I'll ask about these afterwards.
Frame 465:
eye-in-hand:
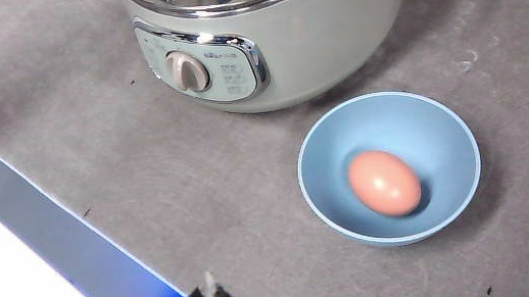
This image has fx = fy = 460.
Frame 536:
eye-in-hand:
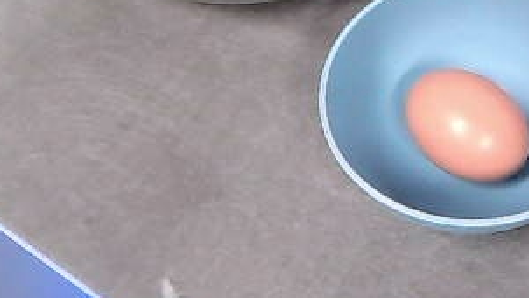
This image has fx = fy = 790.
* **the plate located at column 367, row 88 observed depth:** 36.8cm.
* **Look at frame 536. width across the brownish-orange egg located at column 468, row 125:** 5.8cm.
